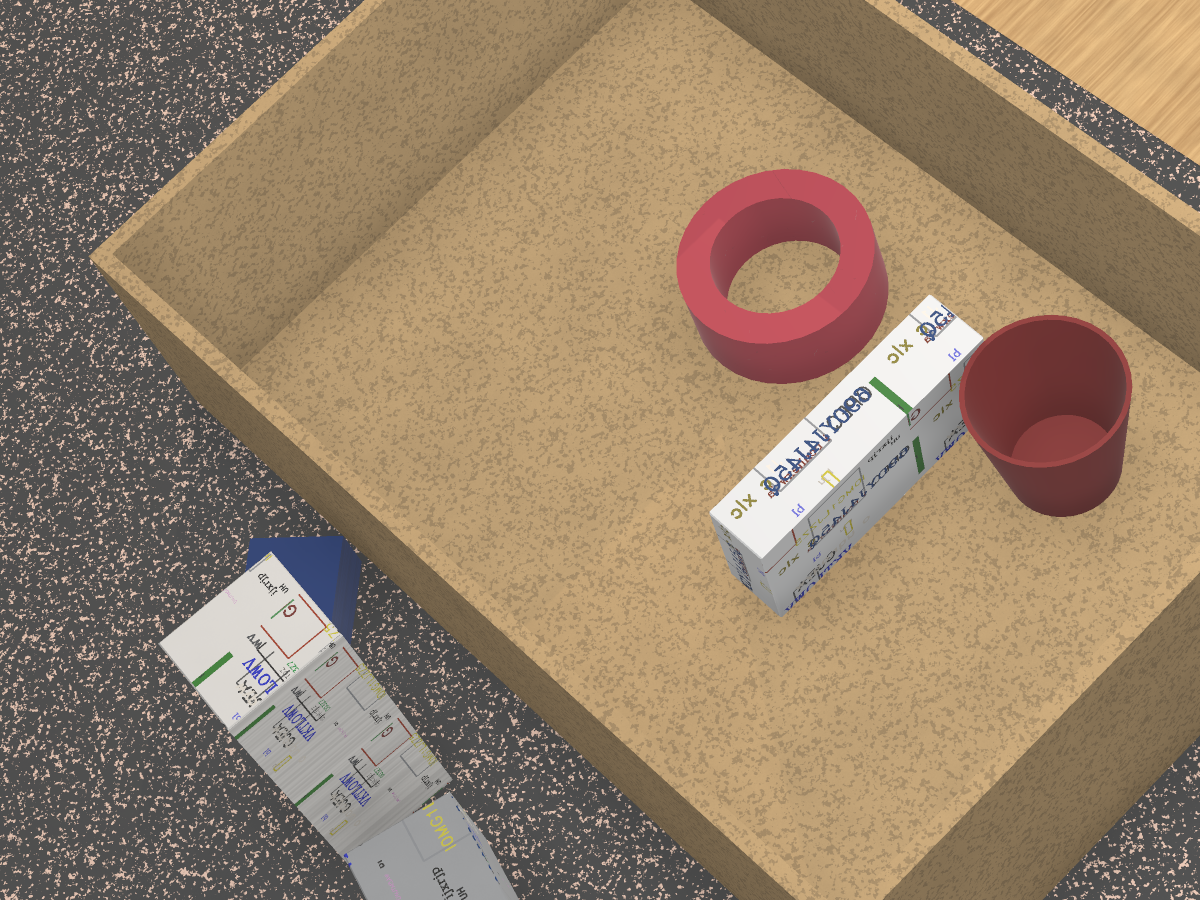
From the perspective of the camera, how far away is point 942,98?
5.826 ft

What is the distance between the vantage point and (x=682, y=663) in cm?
178.3

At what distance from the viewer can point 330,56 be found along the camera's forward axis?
1.830 m

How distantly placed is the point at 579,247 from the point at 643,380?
10.4 centimetres

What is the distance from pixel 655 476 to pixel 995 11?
113.5cm

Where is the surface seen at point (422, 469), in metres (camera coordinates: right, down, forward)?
(-0.104, 0.011, 1.882)

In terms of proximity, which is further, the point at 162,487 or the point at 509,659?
the point at 162,487

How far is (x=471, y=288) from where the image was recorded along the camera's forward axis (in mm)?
1932

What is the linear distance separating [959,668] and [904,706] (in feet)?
0.119

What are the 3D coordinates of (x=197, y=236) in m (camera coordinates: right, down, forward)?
(-0.230, -0.122, 1.842)

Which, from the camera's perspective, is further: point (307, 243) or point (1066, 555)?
point (307, 243)

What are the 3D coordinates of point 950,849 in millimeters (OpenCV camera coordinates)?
(168, 191, 1538)

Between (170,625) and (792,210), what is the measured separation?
0.435 m

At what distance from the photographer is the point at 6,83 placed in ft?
6.881

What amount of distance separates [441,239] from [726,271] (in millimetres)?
188

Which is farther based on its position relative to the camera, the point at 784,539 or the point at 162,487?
the point at 162,487

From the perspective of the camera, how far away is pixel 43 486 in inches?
76.57

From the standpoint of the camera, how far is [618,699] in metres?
1.783

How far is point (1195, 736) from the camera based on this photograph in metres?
1.690

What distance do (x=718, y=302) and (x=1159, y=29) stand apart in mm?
1099

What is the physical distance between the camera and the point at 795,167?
1915 mm
